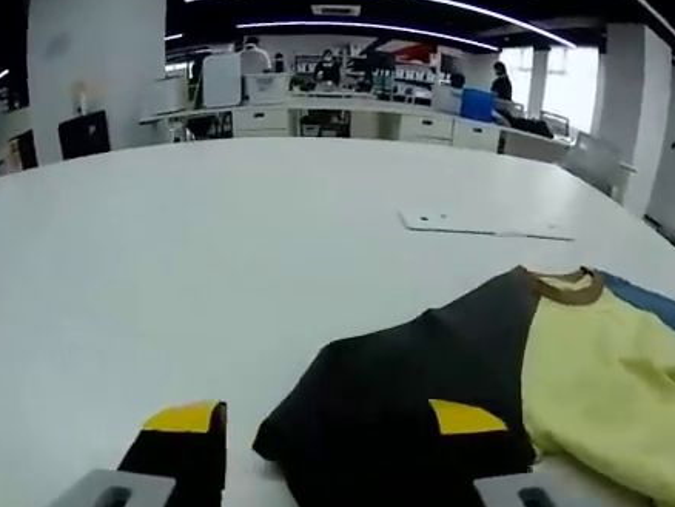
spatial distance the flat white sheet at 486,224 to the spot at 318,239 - 24.2 cm
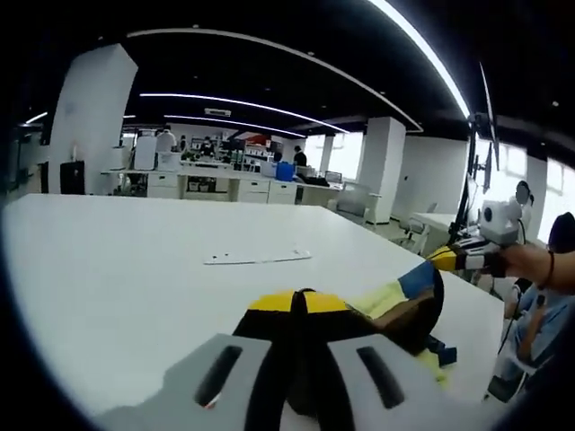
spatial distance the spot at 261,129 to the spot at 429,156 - 489.8 cm
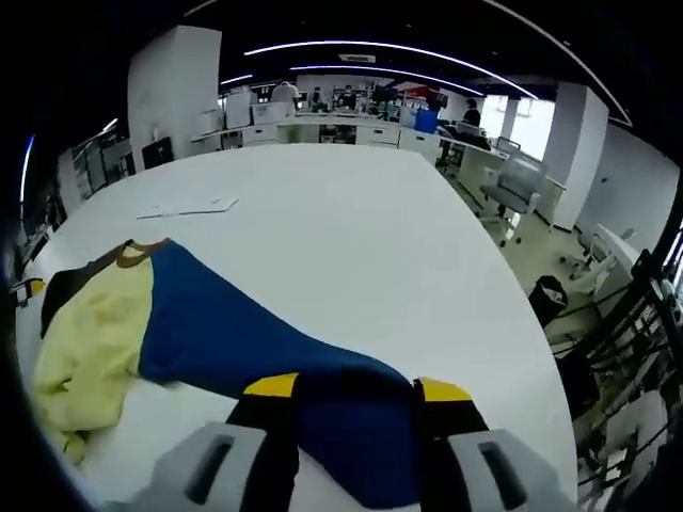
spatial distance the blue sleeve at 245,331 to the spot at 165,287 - 13.1 cm
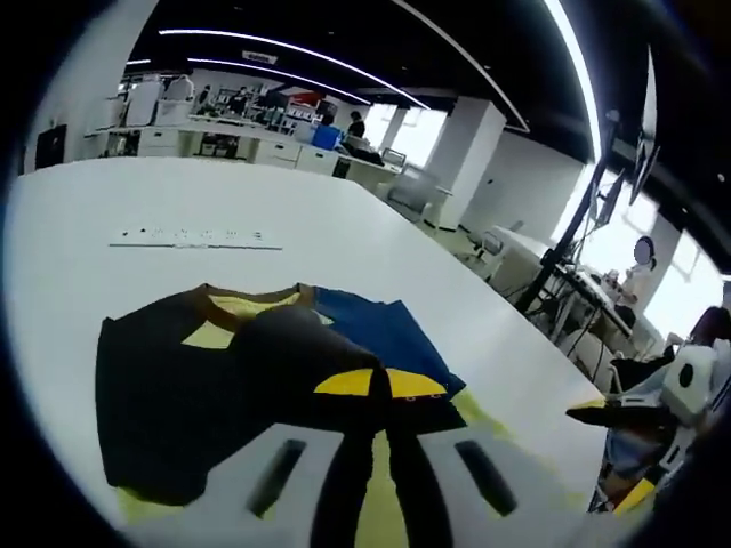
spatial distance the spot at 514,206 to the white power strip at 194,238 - 473.0 cm
